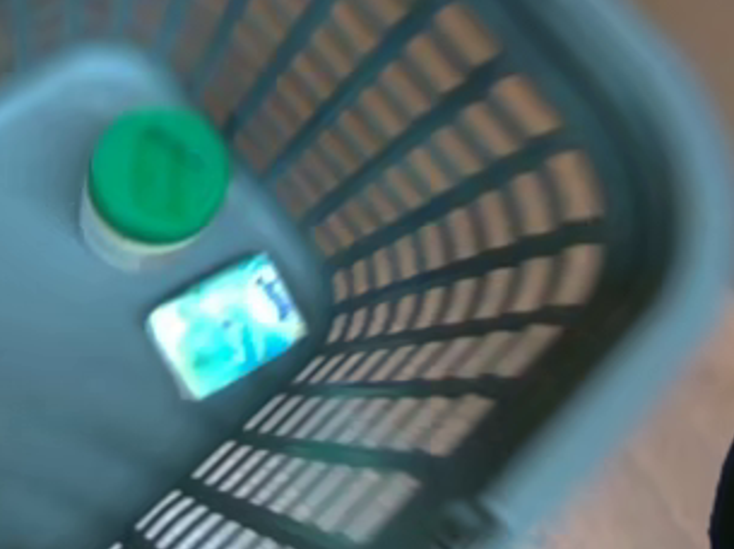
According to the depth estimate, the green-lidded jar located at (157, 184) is 37.6 cm from the camera.
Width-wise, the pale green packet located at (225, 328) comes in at 7.6 cm.
